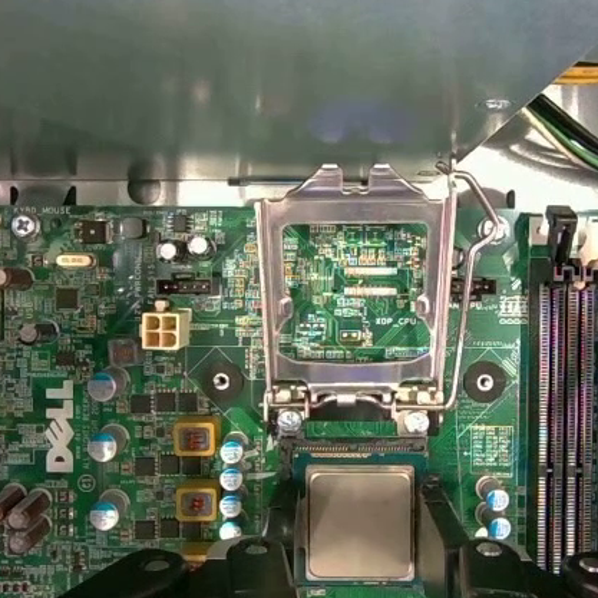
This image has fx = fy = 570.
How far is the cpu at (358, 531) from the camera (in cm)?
16.1
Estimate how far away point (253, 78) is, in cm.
8.1
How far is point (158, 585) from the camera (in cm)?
9.2
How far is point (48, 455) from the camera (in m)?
0.162
